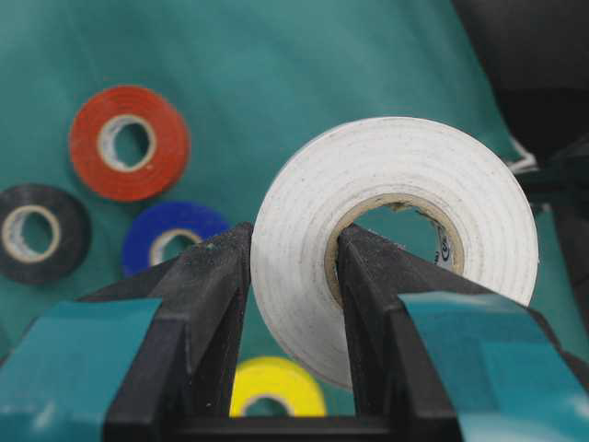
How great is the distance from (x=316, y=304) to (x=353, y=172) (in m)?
0.035

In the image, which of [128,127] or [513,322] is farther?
[128,127]

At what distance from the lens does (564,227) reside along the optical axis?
1.266 feet

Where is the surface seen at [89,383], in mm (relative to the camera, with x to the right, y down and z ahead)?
(-25, 22, 76)

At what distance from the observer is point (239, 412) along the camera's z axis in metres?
0.380

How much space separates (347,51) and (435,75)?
6.1cm

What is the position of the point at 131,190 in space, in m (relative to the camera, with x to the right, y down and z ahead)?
(-0.101, -0.017, 0.382)

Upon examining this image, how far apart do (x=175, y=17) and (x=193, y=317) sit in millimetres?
345

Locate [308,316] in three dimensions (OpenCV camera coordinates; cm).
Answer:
(0.6, 2.6, 15.1)

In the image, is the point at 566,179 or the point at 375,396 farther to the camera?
the point at 566,179

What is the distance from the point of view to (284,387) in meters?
0.378

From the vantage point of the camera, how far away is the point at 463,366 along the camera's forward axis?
78 millimetres

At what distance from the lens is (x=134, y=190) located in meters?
0.382

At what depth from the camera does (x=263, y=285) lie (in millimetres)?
151

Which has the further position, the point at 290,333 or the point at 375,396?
the point at 290,333

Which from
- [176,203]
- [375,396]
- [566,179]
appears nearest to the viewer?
[375,396]

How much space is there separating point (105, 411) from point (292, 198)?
8.4 centimetres

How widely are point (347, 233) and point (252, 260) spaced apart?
0.083ft

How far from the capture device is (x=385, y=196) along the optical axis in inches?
5.67

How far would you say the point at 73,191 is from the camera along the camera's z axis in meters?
0.403

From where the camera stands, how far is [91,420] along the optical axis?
0.071 meters

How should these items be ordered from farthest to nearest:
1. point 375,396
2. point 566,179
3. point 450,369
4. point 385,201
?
1. point 566,179
2. point 385,201
3. point 375,396
4. point 450,369

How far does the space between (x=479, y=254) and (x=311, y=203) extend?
0.141 feet
